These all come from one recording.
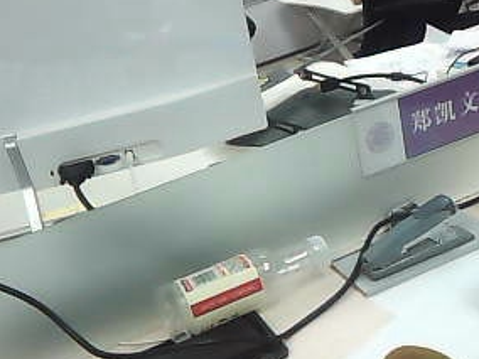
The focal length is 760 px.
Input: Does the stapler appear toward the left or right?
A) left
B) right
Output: B)
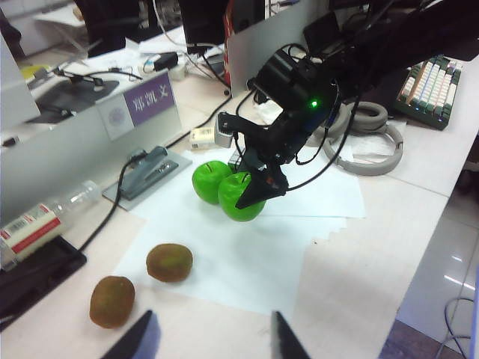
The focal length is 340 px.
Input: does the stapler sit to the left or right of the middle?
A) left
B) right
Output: A)
